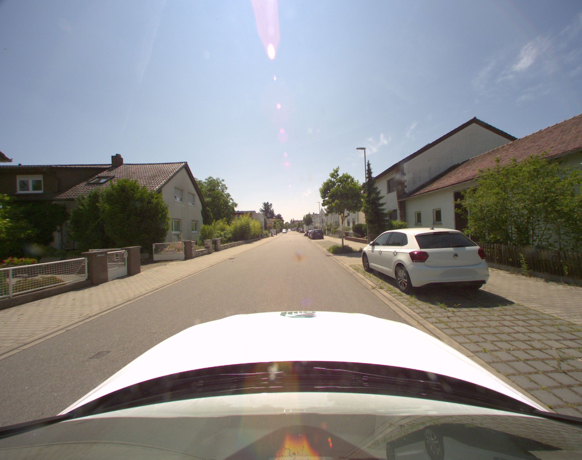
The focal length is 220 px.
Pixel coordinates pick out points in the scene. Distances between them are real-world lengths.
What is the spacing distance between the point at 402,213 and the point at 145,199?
18.6 metres

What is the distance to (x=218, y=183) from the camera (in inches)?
1399

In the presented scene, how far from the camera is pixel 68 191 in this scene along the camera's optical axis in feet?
52.2

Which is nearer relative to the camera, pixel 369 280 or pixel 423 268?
pixel 423 268

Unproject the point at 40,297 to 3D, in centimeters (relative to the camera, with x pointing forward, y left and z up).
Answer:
(537, 629, -168)

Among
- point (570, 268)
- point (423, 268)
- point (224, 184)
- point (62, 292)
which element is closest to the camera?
point (423, 268)

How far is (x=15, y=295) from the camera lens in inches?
196

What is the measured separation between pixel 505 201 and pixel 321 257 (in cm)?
743

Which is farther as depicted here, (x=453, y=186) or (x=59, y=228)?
(x=59, y=228)

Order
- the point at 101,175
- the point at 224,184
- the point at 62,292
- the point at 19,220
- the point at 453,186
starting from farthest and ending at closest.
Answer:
1. the point at 224,184
2. the point at 101,175
3. the point at 19,220
4. the point at 453,186
5. the point at 62,292

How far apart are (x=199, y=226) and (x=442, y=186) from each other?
900 inches

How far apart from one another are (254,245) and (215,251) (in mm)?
5549

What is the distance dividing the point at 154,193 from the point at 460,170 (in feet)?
66.2

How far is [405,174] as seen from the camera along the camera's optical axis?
18023 millimetres

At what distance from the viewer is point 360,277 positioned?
22.0ft

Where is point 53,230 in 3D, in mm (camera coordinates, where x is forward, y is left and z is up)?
(15194, 16850, -113)

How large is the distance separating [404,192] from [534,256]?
42.8 feet

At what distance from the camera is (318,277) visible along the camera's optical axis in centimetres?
686

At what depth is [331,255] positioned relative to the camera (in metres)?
12.1

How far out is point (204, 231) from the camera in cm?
2151

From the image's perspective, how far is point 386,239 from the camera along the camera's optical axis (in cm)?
604

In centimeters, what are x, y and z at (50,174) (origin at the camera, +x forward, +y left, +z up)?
(1548, 1737, 381)

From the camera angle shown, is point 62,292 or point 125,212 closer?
point 62,292
